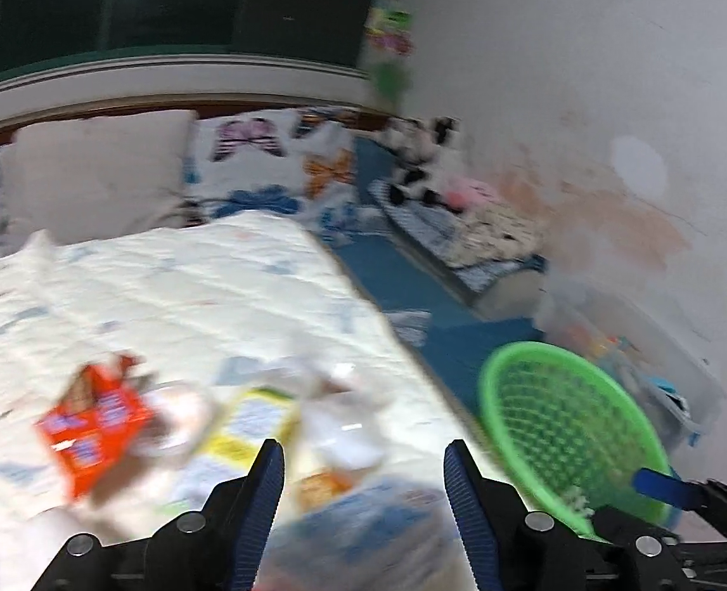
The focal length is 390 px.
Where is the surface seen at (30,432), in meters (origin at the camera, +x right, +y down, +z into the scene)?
(-0.264, 0.096, 0.209)

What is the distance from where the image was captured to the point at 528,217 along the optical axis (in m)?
1.16

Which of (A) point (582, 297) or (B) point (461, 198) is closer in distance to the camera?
(A) point (582, 297)

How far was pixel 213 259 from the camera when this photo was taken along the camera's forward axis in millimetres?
479

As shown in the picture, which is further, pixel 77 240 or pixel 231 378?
pixel 77 240

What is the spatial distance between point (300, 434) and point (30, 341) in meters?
0.30

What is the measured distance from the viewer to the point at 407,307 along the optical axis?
106.3 centimetres

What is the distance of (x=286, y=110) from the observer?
112.5 cm

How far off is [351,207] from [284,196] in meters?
0.27

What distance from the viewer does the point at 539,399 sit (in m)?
0.48

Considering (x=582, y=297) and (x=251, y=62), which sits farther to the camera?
(x=251, y=62)

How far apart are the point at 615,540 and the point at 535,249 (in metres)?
1.08

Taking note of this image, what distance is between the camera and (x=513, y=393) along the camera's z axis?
0.47 m

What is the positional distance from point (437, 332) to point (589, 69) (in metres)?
0.92

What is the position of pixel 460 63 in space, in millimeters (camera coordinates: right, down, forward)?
(374, -926, 1314)

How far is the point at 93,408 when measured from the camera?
204 mm

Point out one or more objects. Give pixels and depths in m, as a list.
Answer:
- blurred carton (368, 534): 0.159 m

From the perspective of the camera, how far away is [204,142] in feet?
3.36
